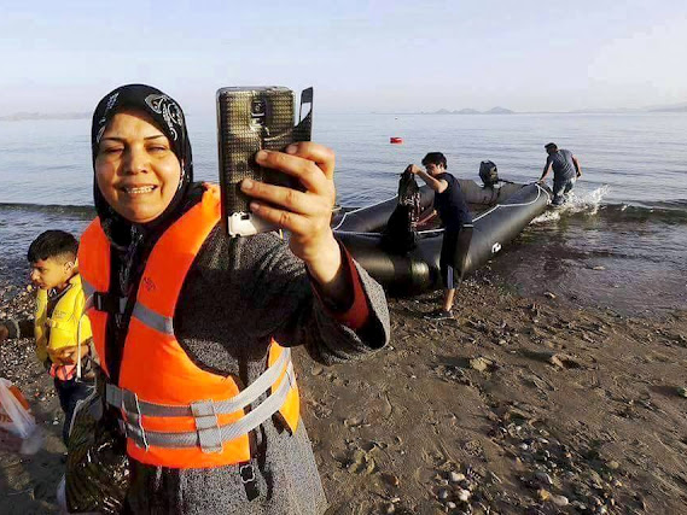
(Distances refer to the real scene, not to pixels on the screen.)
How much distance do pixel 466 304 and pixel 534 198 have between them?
6634 mm

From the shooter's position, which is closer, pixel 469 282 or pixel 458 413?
pixel 458 413

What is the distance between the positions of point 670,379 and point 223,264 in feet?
17.9

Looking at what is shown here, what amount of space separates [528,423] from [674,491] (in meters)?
1.16

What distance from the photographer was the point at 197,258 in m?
1.43

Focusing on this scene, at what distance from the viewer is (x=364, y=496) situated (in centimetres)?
351

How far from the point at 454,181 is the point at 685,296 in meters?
4.65

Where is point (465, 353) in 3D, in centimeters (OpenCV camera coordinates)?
(151, 120, 567)

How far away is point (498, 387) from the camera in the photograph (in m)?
4.84

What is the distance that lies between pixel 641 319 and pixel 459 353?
322 cm

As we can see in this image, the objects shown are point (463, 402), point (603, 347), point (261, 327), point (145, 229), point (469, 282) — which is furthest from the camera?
point (469, 282)

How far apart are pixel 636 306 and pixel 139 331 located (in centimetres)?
790

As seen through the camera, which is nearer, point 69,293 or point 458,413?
point 69,293

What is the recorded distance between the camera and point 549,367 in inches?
206

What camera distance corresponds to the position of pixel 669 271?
909 centimetres

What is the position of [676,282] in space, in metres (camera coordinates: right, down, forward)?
(6.25, 0.48, 8.46)

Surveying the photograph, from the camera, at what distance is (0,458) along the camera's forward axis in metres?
3.89

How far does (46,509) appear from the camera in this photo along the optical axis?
136 inches

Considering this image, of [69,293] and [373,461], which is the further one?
[373,461]

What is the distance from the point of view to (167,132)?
1533mm

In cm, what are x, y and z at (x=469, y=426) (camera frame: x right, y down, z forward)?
(117, 157, 425)

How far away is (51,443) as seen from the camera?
4.12 meters

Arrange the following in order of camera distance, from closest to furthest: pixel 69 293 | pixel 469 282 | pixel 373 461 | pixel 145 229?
1. pixel 145 229
2. pixel 69 293
3. pixel 373 461
4. pixel 469 282
